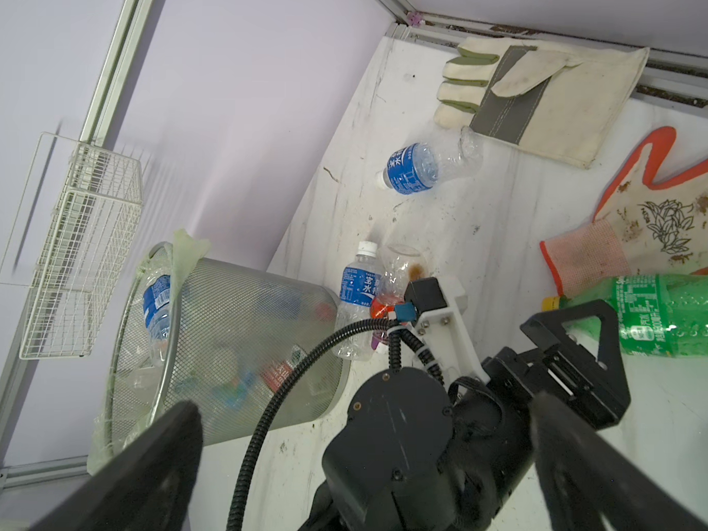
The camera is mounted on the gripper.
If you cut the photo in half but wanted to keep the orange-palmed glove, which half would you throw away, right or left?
left
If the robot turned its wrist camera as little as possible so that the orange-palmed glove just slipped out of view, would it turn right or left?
left
